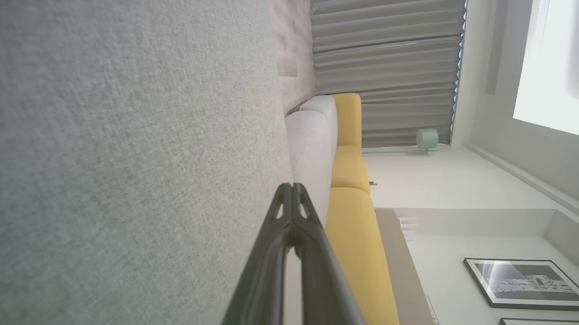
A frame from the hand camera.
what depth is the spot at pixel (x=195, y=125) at Approximately 156 mm
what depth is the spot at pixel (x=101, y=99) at Approximately 99 mm
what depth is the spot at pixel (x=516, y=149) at Approximately 2337 mm
